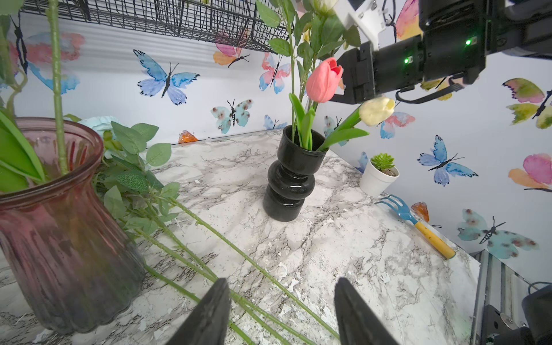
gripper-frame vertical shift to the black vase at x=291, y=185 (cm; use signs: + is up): -10.0
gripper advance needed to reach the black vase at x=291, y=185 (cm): 27.0
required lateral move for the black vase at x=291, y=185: right
